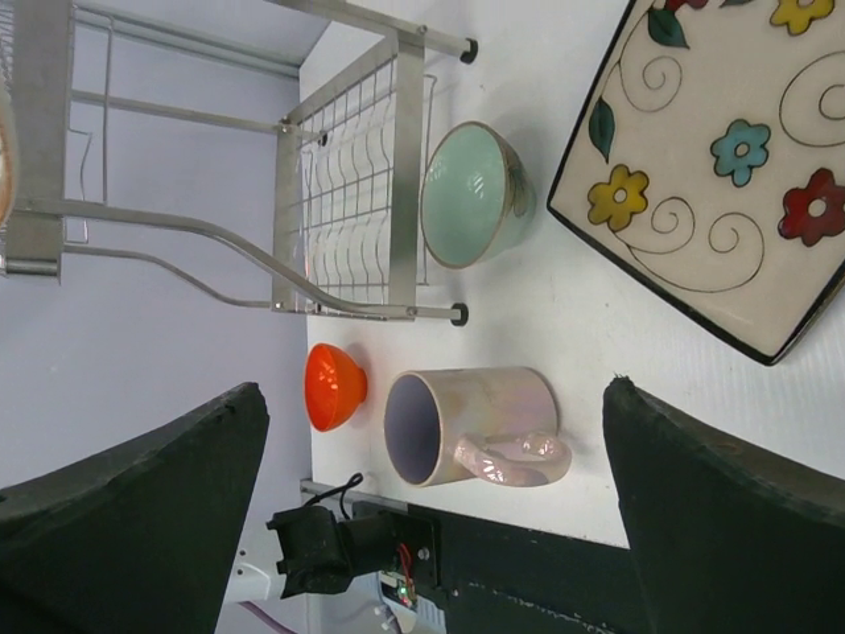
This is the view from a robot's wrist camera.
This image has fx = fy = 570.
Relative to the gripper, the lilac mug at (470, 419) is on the right.
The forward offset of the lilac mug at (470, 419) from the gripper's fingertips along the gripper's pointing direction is 0.122 metres.
